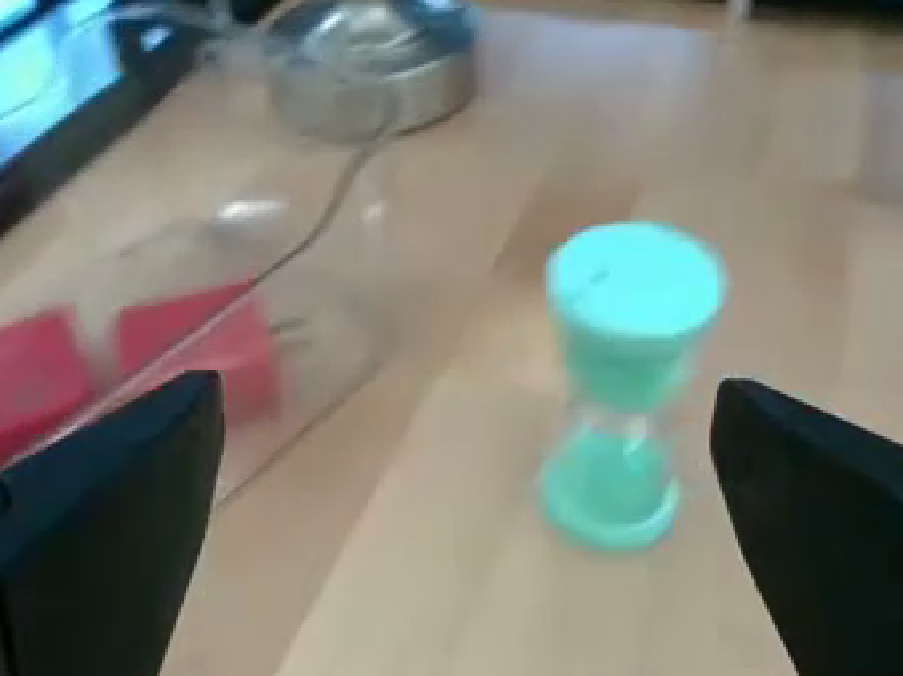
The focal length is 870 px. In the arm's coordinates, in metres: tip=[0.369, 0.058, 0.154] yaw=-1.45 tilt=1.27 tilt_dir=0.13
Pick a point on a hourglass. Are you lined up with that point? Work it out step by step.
Hourglass: pixel (624, 384)
Spot straight below the gripper: below the picture
Error right in the picture ≈ 0.049 m
Error up in the picture ≈ 0.085 m
Picture right, in the arm's axes = (cos(yaw), sin(yaw)) = (cos(-1.45), sin(-1.45)) = (0.121, -0.993)
Picture up, in the arm's axes = (-sin(yaw), cos(yaw)) = (0.993, 0.121)
Move = error right · picture right + error up · picture up = 0.049 · (0.121, -0.993) + 0.085 · (0.993, 0.121) = (0.090, -0.038) m
Goal = tip + move = (0.369, 0.058) + (0.090, -0.038) = (0.459, 0.020) m
Length of the move = √(0.090² + (-0.038)²) = 0.098 m
Lined up (within 0.02 m)? 0.098 ≥ 0.02, so no
